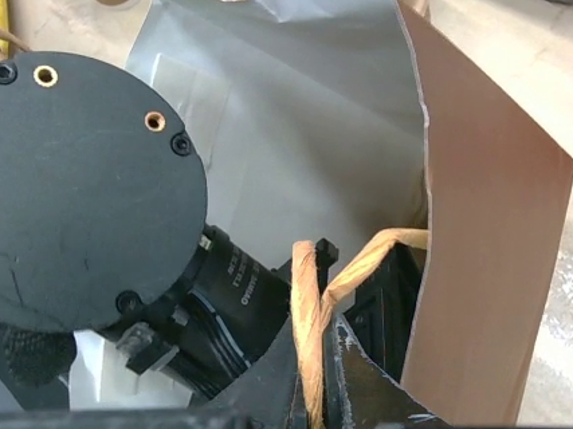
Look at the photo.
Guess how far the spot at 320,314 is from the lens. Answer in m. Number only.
0.123
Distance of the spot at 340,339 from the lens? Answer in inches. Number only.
4.5
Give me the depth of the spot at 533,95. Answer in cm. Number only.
44.8
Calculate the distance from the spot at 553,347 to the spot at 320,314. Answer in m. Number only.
0.342
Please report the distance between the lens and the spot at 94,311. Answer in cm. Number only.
15.2
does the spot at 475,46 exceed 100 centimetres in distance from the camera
no
